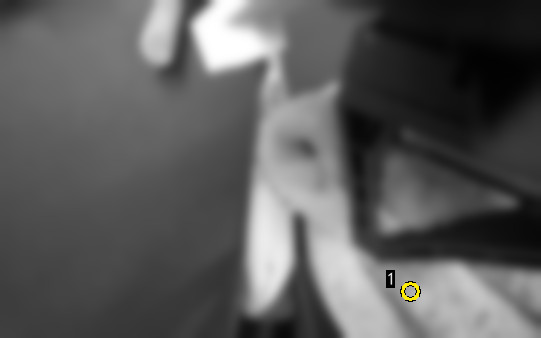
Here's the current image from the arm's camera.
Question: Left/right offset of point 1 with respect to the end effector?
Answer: right: 2.2 in

